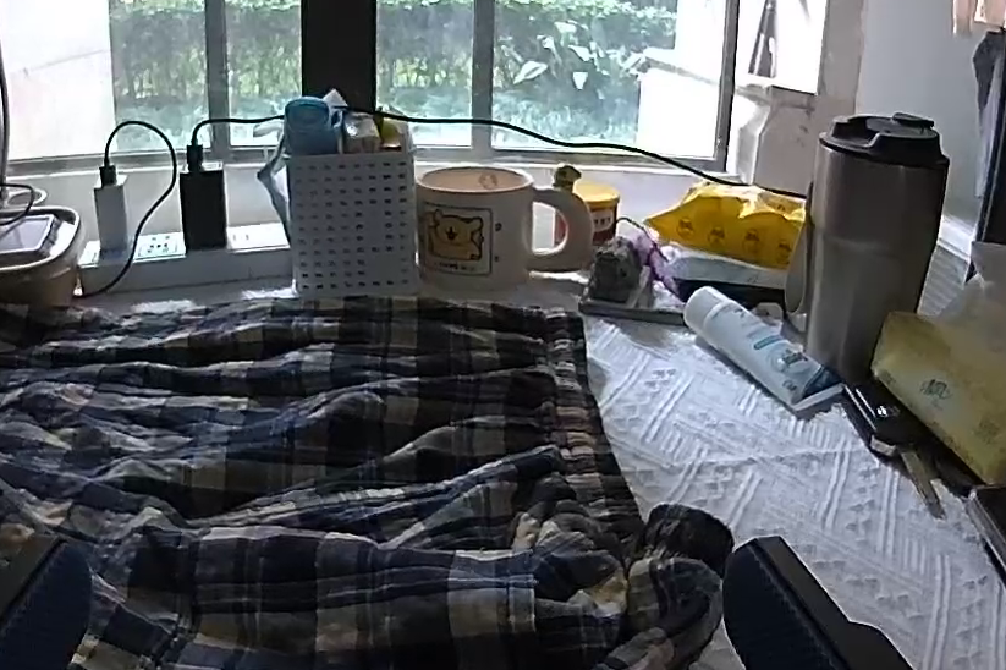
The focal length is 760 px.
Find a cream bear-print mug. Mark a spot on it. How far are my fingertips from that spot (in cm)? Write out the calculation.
Where the fingertips would meet: pixel (416, 537), depth: about 12.9 cm
Cream bear-print mug: pixel (479, 231), depth: about 56.2 cm
Ahead = object depth - fingertip depth = 56.2 - 12.9 = 43.3 cm
Right of the fingertips: about 5.1 cm
Down from the fingertips: about -11.0 cm
Straight-line distance = sqrt(ahead^2 + right^2 + down^2) = sqrt(43.3^2 + 5.1^2 + (-11.0)^2) = 45.0 cm
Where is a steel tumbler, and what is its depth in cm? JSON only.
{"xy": [873, 250], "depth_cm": 37.3}
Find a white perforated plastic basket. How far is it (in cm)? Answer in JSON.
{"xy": [353, 225], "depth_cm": 54.5}
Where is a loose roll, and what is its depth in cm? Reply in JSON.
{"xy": [650, 592], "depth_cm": 21.9}
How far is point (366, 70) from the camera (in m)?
0.63
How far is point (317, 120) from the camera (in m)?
0.51
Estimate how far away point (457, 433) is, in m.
0.36
